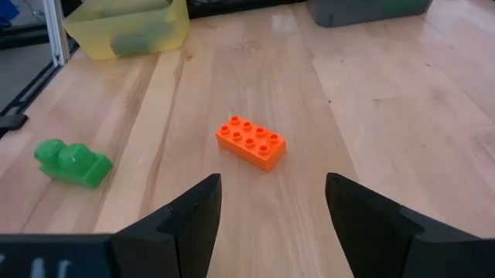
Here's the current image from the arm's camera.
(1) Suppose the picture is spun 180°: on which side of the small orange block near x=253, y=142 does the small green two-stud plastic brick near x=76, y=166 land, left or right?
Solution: Right
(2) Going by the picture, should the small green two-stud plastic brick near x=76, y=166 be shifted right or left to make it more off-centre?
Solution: Left
